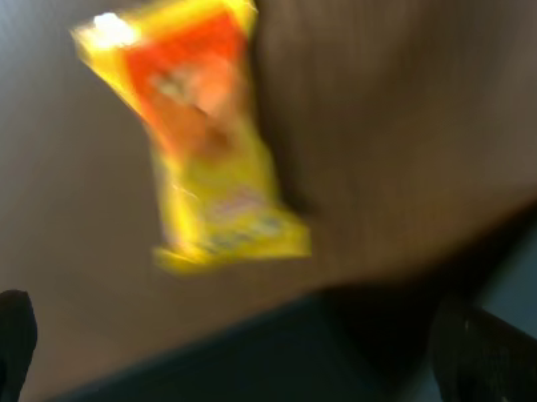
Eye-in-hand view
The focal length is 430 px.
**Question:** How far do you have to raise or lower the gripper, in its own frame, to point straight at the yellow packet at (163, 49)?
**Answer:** 3.9 centimeters up

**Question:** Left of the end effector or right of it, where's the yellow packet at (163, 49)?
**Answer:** Left

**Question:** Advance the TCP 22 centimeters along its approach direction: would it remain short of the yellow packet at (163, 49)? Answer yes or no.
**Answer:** No

